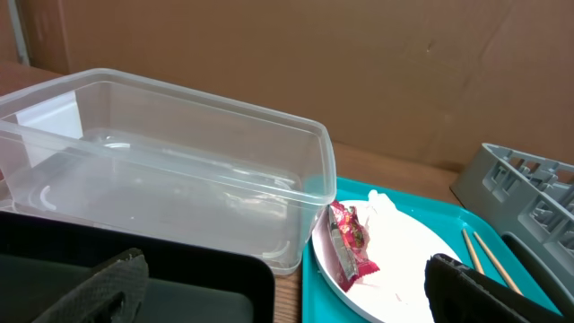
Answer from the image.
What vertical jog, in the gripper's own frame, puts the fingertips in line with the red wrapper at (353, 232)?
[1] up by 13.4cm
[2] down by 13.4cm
2
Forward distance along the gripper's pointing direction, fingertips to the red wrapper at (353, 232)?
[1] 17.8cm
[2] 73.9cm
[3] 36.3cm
1
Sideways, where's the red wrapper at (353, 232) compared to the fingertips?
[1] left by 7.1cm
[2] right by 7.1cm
2
